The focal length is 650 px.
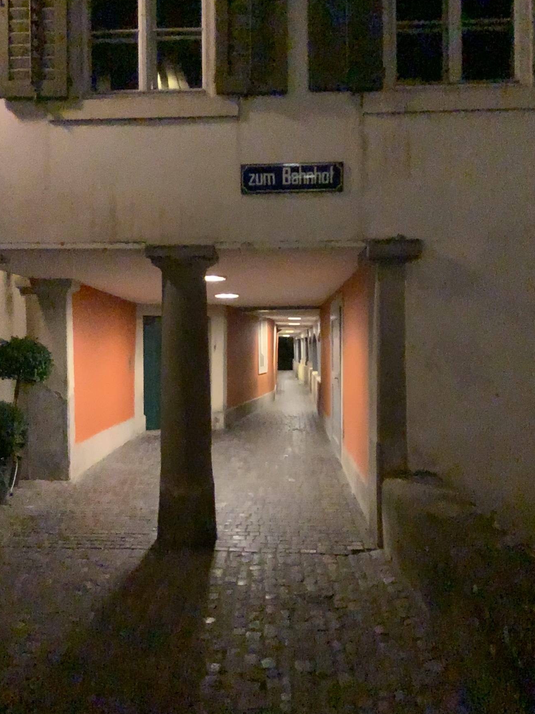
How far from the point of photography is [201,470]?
16.0 feet

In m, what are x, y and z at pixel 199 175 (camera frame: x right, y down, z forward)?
(-0.51, -1.34, 4.81)

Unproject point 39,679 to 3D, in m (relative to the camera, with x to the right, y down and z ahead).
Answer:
(-1.03, 1.45, 2.92)

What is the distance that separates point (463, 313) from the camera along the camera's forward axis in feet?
15.6

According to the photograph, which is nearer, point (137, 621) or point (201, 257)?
point (137, 621)

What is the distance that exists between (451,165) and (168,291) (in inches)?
90.4

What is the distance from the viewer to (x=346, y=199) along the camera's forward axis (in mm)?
4769

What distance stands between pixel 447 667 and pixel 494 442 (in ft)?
7.00

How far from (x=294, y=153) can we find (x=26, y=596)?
3.48m

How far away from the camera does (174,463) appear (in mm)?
4881

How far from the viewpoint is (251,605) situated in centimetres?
373

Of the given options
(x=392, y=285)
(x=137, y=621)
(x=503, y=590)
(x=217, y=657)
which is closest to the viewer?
(x=503, y=590)

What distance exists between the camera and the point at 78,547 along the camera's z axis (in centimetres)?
465

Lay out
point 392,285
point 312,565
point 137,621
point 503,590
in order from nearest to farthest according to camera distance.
point 503,590 < point 137,621 < point 312,565 < point 392,285

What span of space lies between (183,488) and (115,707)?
2204mm

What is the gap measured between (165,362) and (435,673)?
2.88m

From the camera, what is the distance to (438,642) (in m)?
2.93

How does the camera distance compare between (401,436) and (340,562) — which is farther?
(401,436)

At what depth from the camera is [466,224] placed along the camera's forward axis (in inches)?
187

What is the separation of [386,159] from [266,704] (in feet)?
12.0

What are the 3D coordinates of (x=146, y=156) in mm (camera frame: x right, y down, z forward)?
(-898, -1490, 4836)

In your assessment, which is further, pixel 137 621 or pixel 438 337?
pixel 438 337

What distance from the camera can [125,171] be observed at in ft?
15.9
